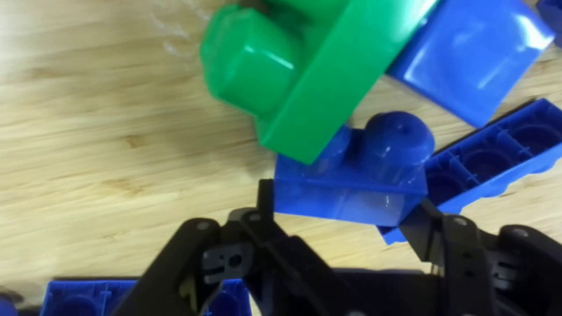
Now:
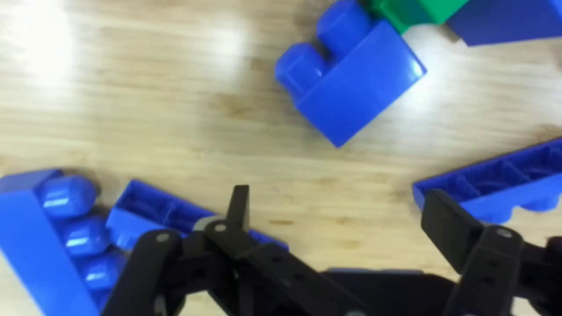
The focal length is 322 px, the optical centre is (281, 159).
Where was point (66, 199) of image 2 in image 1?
out of view
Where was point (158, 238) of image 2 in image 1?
on the gripper
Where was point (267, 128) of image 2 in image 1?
[183, 199]
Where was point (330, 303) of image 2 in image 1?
on the gripper
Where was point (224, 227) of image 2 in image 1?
on the gripper
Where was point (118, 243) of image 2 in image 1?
out of view
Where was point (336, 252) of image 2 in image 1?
hidden
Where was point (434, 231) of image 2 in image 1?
on the gripper
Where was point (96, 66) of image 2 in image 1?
out of view
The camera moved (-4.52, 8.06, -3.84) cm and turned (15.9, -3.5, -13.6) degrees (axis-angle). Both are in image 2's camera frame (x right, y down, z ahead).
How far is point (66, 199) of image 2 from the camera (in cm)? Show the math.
Match in image 1: out of view, so can't triangulate
Depth by eye ≈ 19.3 cm
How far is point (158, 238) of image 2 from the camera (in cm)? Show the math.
Match in image 1: it moves with the camera, so can't triangulate
Depth by eye ≈ 10.4 cm
